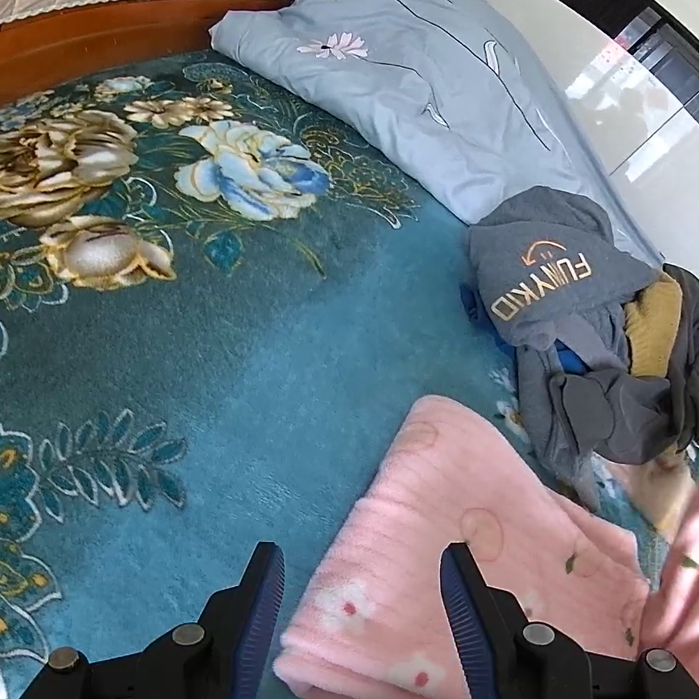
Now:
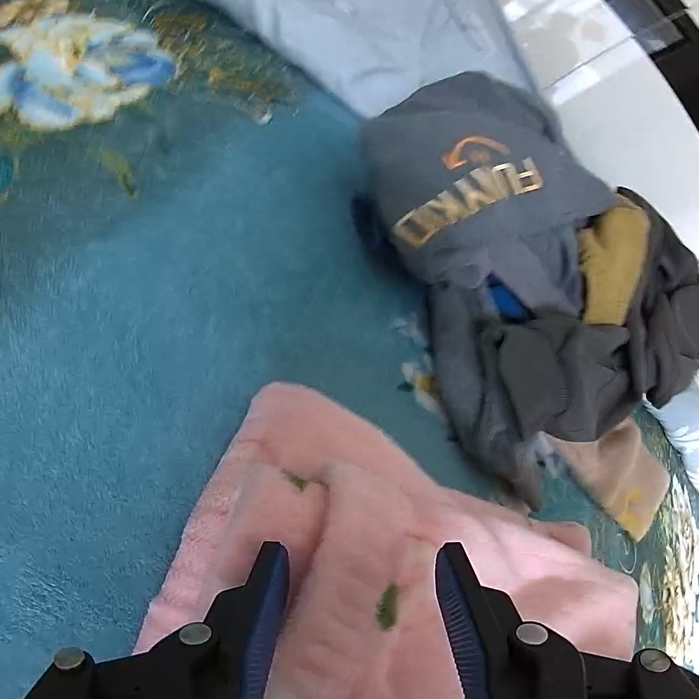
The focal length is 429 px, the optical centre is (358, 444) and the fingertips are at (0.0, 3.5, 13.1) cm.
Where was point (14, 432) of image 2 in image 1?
[265, 402]
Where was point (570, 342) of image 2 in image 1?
[614, 386]
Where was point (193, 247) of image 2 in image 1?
[364, 315]
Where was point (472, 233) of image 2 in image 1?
[543, 310]
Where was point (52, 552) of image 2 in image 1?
[285, 470]
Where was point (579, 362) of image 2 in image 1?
[621, 400]
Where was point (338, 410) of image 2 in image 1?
[470, 415]
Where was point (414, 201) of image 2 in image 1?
[503, 289]
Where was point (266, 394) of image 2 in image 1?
[423, 400]
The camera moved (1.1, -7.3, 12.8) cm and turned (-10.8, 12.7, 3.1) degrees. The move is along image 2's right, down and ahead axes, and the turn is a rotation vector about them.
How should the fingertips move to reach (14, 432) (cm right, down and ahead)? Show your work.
Match in image 1: (265, 402)
Lens distortion: too large to triangulate
Depth: about 13.5 cm
Right of the camera: about -14.2 cm
Down from the camera: about -0.5 cm
From the fingertips = (right, down, depth) - fingertips = (-14.2, -0.5, 13.5) - (0.0, 3.5, 13.1) = (-14.2, -4.0, 0.4) cm
Would closing now pinch that exact spot? no
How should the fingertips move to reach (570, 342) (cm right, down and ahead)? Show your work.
Match in image 1: (614, 386)
Lens distortion: too large to triangulate
Depth: about 29.2 cm
Right of the camera: about 16.2 cm
Down from the camera: about -7.8 cm
From the fingertips = (right, down, depth) - fingertips = (16.2, -7.8, 29.2) - (0.0, 3.5, 13.1) = (16.2, -11.3, 16.1) cm
Would closing now pinch that exact spot? no
